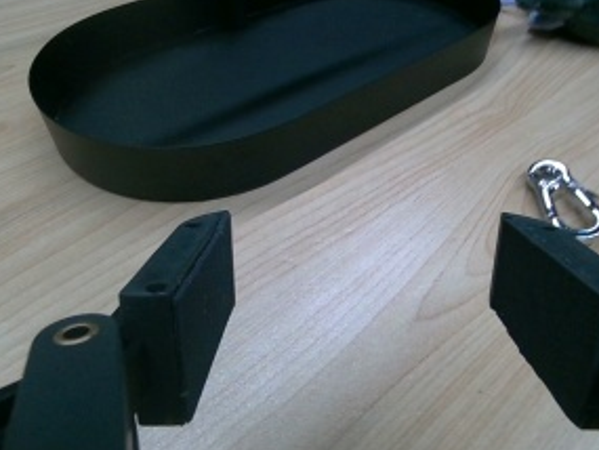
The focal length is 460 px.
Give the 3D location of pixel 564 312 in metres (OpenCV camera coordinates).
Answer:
(0.045, 0.015, 0.075)

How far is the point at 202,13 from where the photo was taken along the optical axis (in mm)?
302

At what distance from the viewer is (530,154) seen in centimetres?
22.8

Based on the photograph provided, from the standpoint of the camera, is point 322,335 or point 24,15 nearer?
point 322,335

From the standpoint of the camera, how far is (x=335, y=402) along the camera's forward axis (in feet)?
0.48

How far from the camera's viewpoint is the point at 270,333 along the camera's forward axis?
6.38 inches

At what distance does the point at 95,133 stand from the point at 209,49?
10.0 centimetres

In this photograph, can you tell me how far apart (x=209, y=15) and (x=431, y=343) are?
25.7 cm

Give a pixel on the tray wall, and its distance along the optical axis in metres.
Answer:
(190, 165), 0.191 metres

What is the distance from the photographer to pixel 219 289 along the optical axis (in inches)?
3.67

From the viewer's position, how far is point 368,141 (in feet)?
0.77

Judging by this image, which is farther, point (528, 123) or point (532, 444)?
point (528, 123)

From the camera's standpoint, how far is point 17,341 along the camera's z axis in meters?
0.16

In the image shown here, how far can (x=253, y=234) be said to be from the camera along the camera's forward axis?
0.634ft

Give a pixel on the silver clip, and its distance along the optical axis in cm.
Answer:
(566,198), 20.5 cm

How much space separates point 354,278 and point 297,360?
4.0 centimetres

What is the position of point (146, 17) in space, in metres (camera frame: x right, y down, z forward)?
(-0.093, -0.126, 0.280)

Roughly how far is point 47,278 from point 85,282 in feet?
0.05
